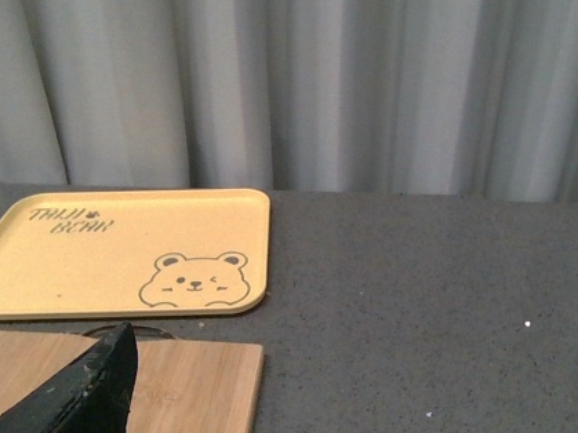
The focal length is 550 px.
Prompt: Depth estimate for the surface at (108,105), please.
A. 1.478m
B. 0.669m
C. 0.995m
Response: B. 0.669m

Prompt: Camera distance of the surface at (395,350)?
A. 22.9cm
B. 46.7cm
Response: B. 46.7cm

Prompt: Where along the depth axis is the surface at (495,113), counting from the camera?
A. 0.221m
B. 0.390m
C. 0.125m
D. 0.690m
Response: D. 0.690m

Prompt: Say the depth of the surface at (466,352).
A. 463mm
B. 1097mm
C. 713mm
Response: A. 463mm

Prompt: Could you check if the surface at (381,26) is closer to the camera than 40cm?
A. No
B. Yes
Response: A. No

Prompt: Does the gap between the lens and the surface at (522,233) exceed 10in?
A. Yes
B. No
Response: A. Yes

